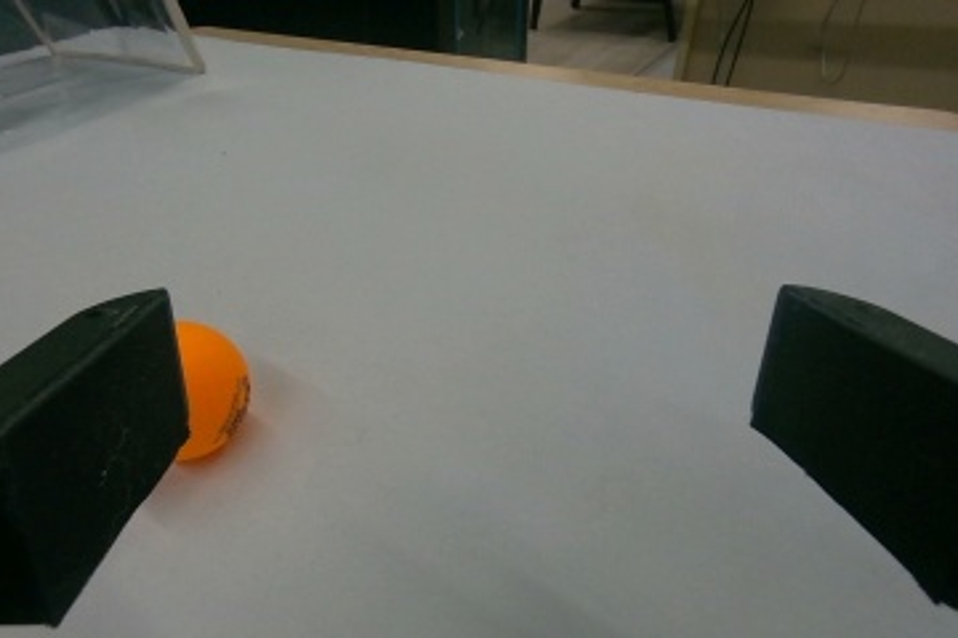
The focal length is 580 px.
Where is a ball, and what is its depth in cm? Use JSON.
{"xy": [214, 392], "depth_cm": 15.5}
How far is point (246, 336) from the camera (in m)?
0.213
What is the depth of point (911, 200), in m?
0.257
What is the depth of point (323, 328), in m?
0.214
